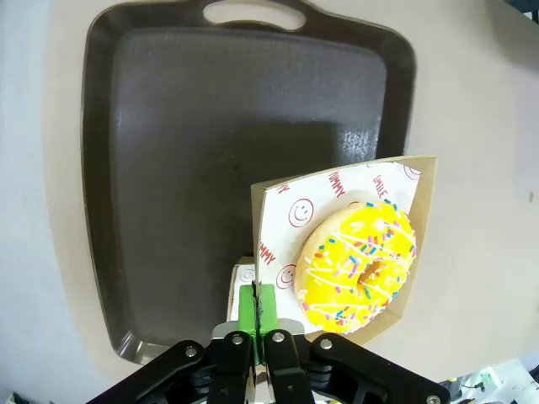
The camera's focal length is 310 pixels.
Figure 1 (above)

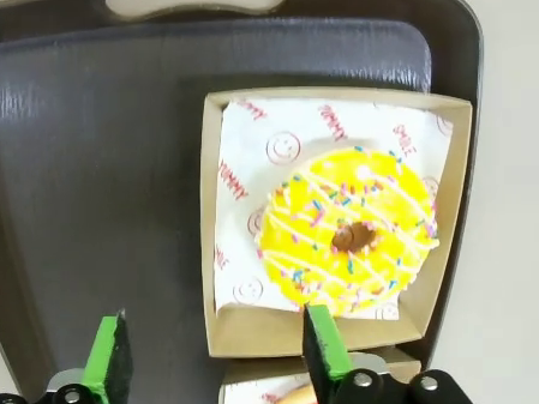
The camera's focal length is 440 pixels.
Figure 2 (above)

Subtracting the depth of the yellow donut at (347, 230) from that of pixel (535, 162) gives 4.2 centimetres.
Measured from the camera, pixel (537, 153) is 26.4 centimetres away.
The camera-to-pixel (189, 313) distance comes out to 26.8 centimetres.
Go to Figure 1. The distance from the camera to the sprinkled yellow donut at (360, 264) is 16.8 centimetres.
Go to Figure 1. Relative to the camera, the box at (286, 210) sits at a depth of 15.4 centimetres.
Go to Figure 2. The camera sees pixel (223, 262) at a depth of 24.4 centimetres.
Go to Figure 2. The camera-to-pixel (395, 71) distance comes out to 22.8 centimetres.
